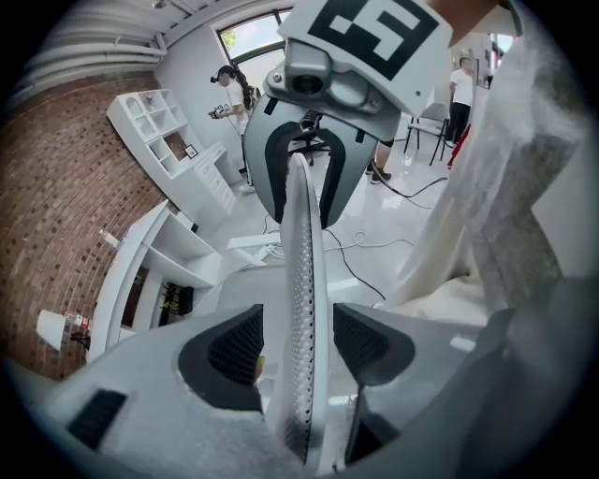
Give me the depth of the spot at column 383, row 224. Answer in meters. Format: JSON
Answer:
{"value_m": 1.085}
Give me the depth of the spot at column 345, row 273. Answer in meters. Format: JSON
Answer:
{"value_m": 0.933}
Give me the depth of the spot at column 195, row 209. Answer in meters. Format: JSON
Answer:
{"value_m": 1.577}
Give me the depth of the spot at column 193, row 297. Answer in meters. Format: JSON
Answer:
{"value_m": 1.121}
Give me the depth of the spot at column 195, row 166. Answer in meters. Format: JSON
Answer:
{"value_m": 1.210}
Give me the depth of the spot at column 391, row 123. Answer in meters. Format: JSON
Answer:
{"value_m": 0.078}
